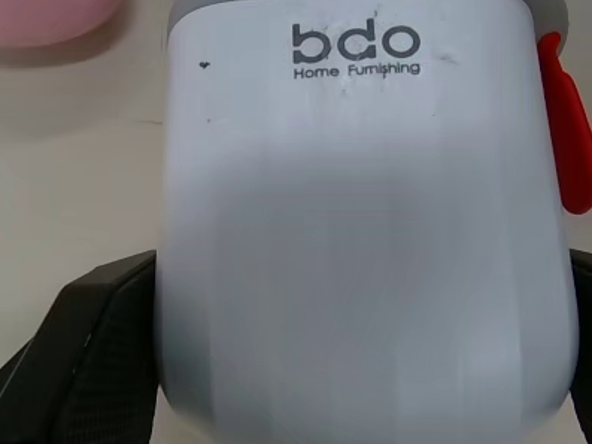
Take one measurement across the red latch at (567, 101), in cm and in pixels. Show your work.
Actual span ≈ 3.2 cm
Edges: (557, 34), (586, 212)
Span in pixels = sqrt((586 - 557)^2 + (212 - 34)^2) = 180 px
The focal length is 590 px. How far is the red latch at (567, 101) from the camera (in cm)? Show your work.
Depth = focal length * actual span / span in pixels = 590 * 3.2 / 180 = 10.5 cm
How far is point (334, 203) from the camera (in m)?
0.08
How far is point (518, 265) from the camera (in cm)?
7.9
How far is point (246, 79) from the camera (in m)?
0.09
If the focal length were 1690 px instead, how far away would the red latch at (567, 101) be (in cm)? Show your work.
Depth = focal length * actual span / span in pixels = 1690 * 3.2 / 180 = 30.0 cm
